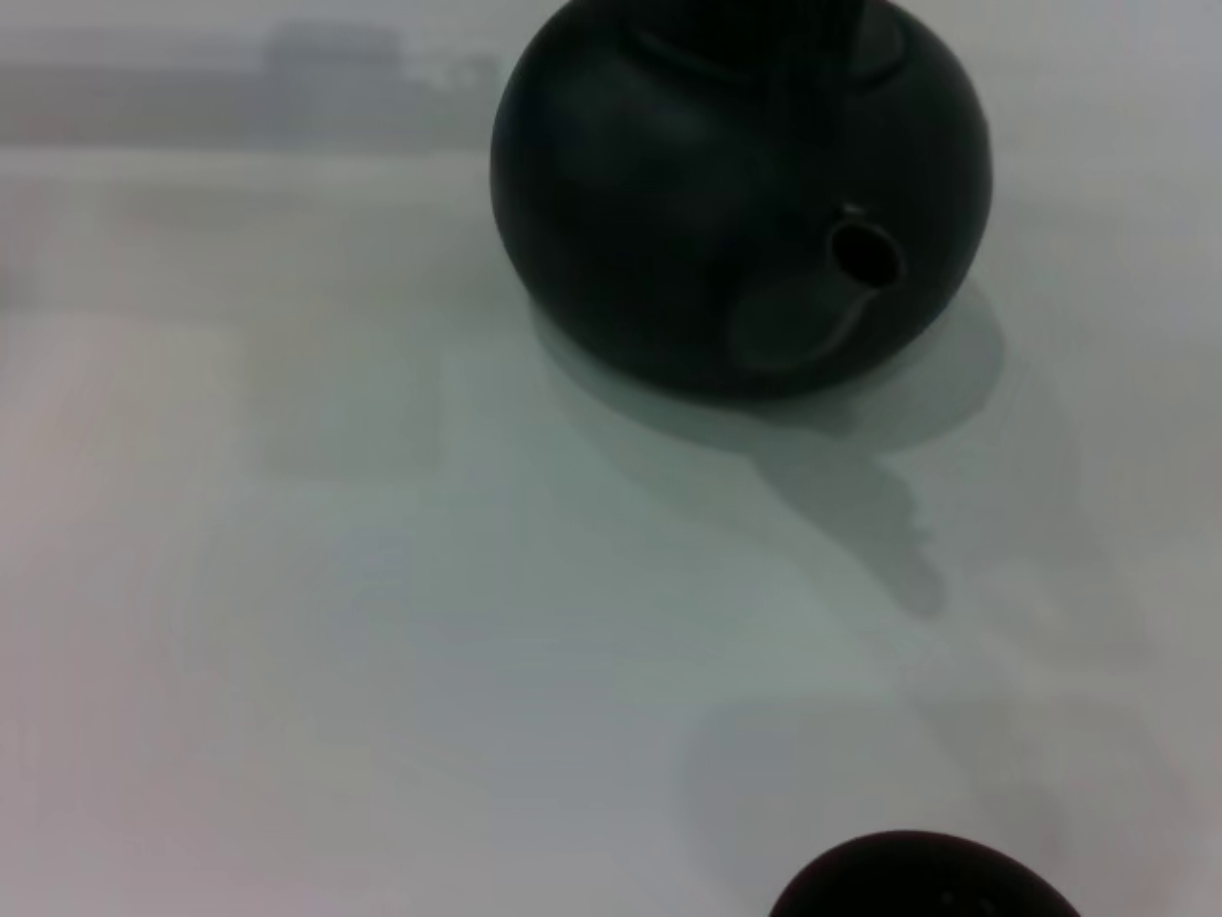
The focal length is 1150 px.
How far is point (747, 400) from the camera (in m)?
0.32
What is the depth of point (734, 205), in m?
0.26
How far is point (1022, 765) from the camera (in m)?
0.24
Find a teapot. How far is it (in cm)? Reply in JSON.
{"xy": [745, 186], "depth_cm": 25.5}
